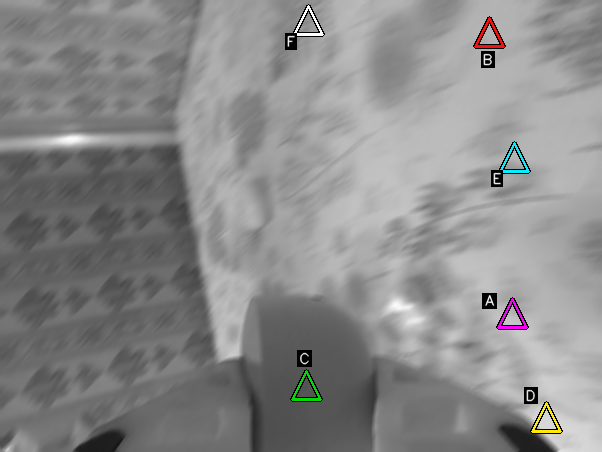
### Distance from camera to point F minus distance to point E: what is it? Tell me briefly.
Depth difference is 4.9 inches.

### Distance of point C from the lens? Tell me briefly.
Roughly 3.1 inches.

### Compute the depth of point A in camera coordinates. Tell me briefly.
Close to 6.3 inches.

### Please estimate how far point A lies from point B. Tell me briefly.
approx 4.4 inches

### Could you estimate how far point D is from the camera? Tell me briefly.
Close to 6.0 inches.

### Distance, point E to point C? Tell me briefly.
About 4.8 inches apart.

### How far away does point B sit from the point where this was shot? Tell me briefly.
6.0 inches or so.

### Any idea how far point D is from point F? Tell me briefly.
I'd say 10.5 inches.

